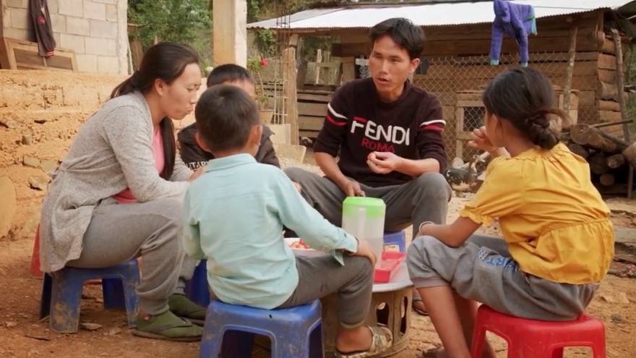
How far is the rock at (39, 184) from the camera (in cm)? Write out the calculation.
Edges: (28, 181), (47, 185)
Real size ≈ 14.7 cm
Apparent size = sqrt((47 - 28)^2 + (185 - 181)^2) = 19 px
Focal length ≈ 650 px
Distance = focal length * real size / apparent size = 650 * 14.7 / 19 = 502.9 cm
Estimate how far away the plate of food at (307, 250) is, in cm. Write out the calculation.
Edges: (284, 238), (327, 253)
Real size ≈ 19.9 cm
Apparent size = sqrt((327 - 284)^2 + (253 - 238)^2) = 46 px
Distance = focal length * real size / apparent size = 650 * 19.9 / 46 = 281.2 cm
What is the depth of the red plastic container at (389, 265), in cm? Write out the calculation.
Edges: (396, 251), (379, 283)
Real size ≈ 16.0 cm
Apparent size = sqrt((396 - 379)^2 + (283 - 251)^2) = 36 px
Distance = focal length * real size / apparent size = 650 * 16.0 / 36 = 288.9 cm
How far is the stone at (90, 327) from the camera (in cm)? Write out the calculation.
Edges: (79, 326), (102, 326)
Real size ≈ 10.4 cm
Apparent size = 102 - 79 = 23 px
Distance = focal length * real size / apparent size = 650 * 10.4 / 23 = 293.9 cm
